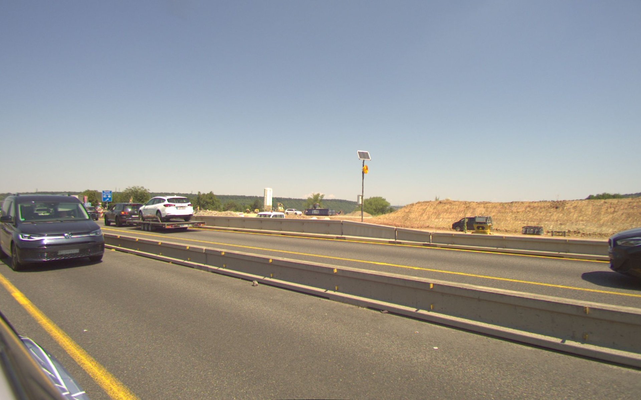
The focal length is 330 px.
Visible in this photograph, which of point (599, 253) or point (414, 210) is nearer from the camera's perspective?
point (599, 253)

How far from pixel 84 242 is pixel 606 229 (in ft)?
161

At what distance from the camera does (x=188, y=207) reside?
1817 centimetres

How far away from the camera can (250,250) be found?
10827 mm

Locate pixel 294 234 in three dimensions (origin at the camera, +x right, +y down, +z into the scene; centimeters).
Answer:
(-98, 161, 1545)

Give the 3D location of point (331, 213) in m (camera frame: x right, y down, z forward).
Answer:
(3.53, 3.18, 72.87)

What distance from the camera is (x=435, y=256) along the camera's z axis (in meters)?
9.14

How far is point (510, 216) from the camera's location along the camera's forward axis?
4818 cm

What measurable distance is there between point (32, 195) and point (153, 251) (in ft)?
16.8

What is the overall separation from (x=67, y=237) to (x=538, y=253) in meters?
12.9

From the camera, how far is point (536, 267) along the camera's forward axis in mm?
7478

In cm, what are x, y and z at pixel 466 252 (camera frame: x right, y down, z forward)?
(443, 153, 975)

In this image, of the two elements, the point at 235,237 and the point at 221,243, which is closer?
the point at 221,243

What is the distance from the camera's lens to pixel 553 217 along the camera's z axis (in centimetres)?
4406

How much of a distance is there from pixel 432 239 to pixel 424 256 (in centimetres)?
228

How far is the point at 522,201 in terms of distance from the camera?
163 ft

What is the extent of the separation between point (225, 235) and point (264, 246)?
5754mm

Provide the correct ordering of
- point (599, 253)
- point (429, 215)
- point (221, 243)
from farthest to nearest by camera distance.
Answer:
point (429, 215)
point (221, 243)
point (599, 253)

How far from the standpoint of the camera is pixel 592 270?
7.06 meters

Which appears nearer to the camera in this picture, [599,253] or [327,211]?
[599,253]

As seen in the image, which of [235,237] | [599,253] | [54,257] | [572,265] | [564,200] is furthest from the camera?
[564,200]

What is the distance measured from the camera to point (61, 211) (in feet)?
35.2

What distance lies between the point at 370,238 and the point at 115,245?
8.93 m
